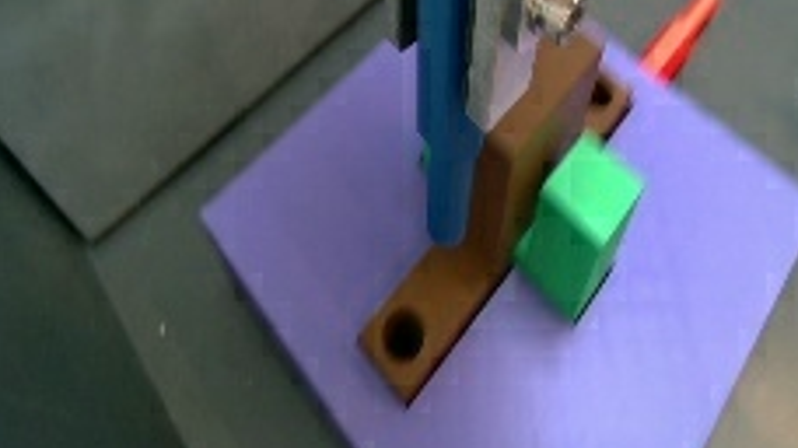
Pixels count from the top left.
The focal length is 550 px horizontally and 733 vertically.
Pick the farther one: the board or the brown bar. board
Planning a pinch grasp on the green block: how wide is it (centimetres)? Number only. 3.3
